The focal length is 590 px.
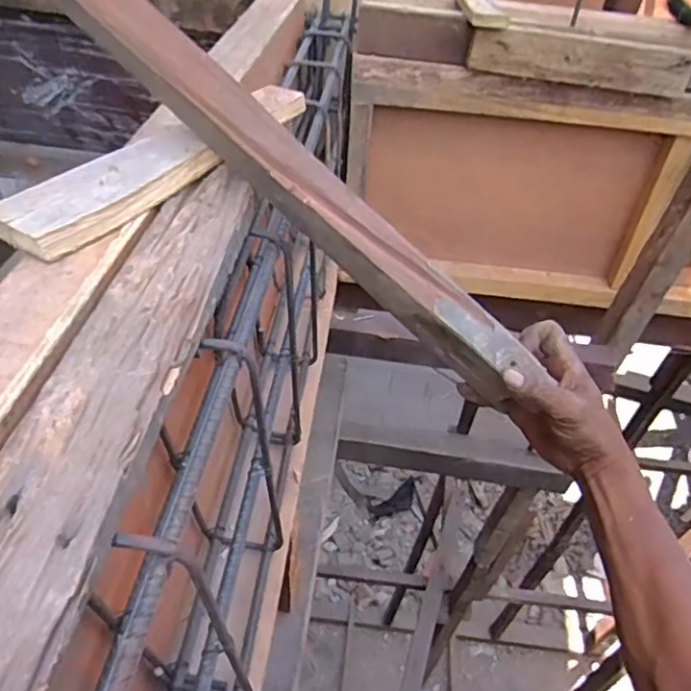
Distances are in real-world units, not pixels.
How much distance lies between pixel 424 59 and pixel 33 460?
0.908 m

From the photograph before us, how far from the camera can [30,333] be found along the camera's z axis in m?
0.379

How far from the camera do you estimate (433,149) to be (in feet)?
3.638

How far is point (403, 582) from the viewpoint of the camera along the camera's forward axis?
1.930m

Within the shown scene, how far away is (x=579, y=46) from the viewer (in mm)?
934

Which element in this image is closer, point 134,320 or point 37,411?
point 37,411

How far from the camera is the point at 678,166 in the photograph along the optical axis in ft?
3.506

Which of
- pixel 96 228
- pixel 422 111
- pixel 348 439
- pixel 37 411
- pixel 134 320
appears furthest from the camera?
pixel 348 439

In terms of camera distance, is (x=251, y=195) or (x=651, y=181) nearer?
(x=251, y=195)

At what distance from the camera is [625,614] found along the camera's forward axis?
44.9 centimetres

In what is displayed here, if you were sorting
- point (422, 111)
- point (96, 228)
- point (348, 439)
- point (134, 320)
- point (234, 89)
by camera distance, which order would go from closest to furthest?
point (134, 320) < point (96, 228) < point (234, 89) < point (422, 111) < point (348, 439)

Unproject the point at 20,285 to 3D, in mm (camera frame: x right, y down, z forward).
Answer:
(-224, -41, 414)

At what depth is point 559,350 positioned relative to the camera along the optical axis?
51.8cm

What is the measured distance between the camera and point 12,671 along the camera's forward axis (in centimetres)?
25.9

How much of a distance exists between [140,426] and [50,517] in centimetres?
6.9

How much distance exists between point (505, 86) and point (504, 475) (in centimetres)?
75.0

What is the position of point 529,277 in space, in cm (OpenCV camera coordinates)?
(39.2, -14.6, 125.9)

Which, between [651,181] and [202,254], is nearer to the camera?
[202,254]

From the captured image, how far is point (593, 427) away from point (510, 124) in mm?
758

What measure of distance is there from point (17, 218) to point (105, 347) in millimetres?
136

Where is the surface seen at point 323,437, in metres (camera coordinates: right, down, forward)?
(-0.040, 0.170, 1.096)

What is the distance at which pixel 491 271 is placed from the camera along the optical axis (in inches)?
49.60

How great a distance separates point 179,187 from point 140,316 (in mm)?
155
